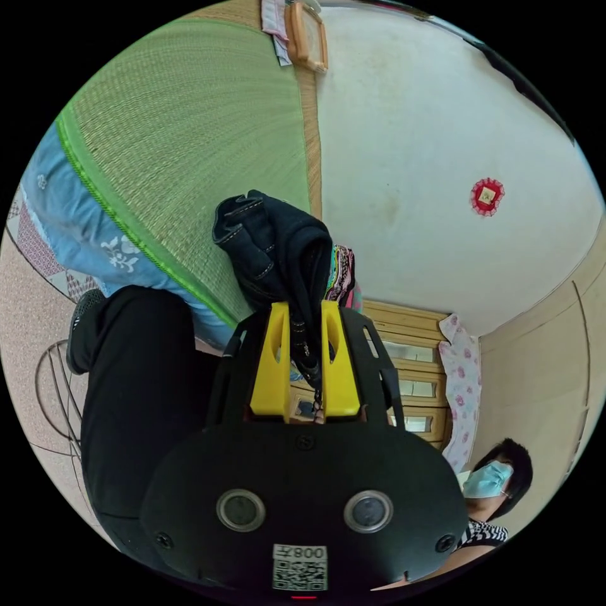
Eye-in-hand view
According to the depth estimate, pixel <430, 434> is one hundred fifty-eight centimetres from the camera.
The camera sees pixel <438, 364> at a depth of one hundred ninety-eight centimetres.
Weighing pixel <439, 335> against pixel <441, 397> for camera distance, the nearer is pixel <441, 397>.
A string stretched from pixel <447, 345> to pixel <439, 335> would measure twenty centimetres.
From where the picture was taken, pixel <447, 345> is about two hundred six centimetres away.
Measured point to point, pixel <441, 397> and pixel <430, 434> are fifty-one centimetres apart.
